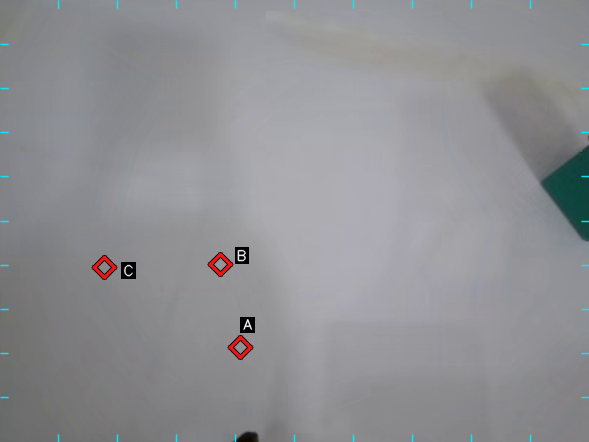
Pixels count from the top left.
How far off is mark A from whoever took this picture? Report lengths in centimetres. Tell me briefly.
It's roughly 18.5 centimeters from the lens.
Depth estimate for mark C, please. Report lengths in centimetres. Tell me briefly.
Maybe 19.6 centimeters.
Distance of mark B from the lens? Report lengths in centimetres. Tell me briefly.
Roughly 20.2 centimeters from the viewpoint.
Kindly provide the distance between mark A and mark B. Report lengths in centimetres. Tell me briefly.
It comes to 4.5 centimeters.
